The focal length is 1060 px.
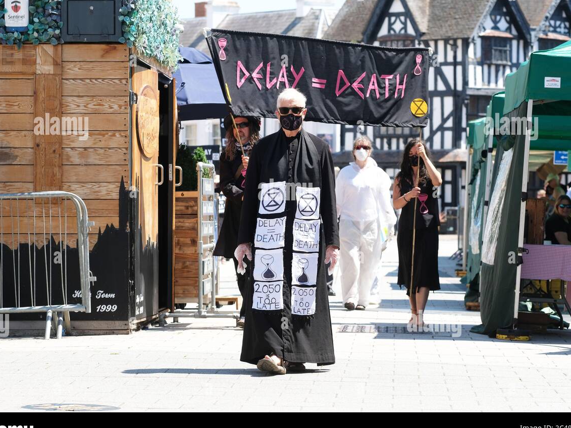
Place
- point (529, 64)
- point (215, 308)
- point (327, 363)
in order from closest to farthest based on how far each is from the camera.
point (327, 363) → point (529, 64) → point (215, 308)

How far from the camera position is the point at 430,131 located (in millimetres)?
46696

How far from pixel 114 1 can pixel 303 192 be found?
312cm

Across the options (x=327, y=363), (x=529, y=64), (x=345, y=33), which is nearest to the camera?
(x=327, y=363)

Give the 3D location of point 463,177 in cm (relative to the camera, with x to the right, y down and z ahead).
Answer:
(686, -139, 4097)

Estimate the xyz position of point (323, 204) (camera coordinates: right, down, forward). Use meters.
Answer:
(0.28, -0.07, 7.79)

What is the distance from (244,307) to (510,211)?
8.80 ft

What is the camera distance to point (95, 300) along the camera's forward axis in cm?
990

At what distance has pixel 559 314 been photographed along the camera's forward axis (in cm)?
1091

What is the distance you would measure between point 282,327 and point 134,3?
3.67 m

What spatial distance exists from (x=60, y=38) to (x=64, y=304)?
2.44 metres

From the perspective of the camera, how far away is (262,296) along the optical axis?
25.2ft

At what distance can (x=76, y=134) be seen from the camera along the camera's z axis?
32.0 ft

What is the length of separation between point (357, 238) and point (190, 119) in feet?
8.65

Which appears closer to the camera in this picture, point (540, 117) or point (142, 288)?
point (142, 288)

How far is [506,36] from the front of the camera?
48.4 metres

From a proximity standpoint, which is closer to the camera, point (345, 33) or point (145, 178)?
point (145, 178)

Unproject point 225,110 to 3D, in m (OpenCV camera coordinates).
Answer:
(-0.76, -1.31, 13.39)

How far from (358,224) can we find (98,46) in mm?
4640

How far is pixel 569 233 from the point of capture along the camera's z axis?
508 inches

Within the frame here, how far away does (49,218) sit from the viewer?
387 inches

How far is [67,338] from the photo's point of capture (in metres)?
9.75

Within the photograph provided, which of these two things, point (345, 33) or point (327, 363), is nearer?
point (327, 363)
